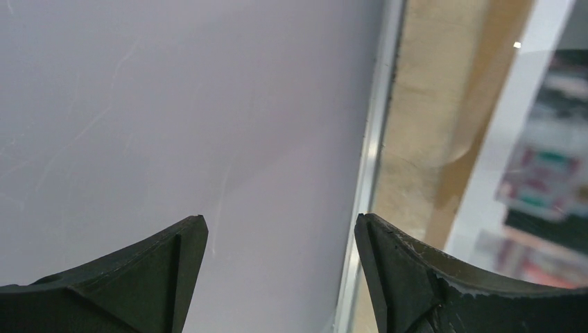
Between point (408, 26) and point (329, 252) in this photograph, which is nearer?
point (408, 26)

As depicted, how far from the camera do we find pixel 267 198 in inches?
8.84

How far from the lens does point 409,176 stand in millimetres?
228

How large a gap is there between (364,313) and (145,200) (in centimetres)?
20.9

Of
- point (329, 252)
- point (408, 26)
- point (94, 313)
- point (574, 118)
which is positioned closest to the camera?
point (94, 313)

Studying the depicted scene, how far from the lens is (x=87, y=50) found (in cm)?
11.8

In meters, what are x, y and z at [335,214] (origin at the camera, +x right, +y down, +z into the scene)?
(0.035, 0.043, 0.284)

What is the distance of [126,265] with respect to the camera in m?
0.082

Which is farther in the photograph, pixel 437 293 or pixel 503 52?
pixel 503 52

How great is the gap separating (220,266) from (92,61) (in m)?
0.143

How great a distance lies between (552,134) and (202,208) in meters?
0.209

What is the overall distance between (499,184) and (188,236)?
0.612ft

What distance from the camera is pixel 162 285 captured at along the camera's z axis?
3.93 inches

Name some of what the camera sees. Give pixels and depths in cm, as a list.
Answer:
- pale side wall [173,104]: 14.9 cm

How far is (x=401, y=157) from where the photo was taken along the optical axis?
0.231 metres

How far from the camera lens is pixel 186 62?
0.489ft

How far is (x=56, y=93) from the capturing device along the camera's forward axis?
0.114 meters

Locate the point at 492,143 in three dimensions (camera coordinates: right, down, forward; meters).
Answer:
(0.125, -0.017, 0.189)
